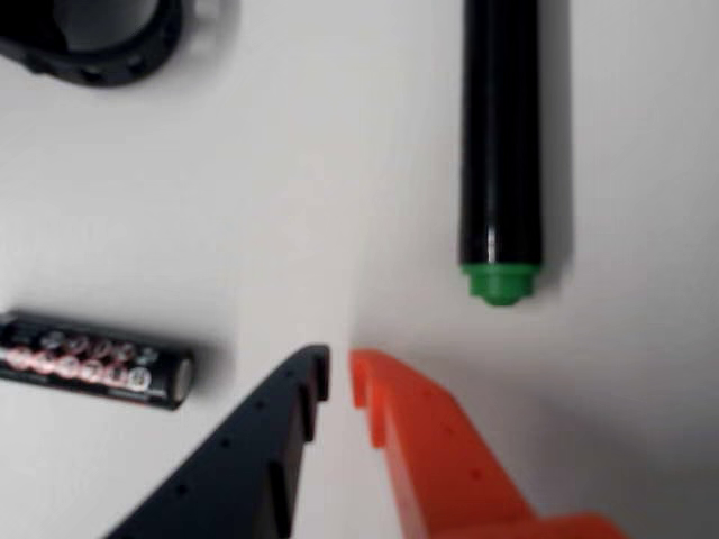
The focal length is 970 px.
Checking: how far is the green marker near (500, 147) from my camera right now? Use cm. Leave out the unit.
11.8
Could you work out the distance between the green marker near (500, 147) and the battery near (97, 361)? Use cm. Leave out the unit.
5.6
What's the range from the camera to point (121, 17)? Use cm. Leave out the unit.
12.5
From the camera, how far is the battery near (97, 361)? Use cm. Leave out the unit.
11.8
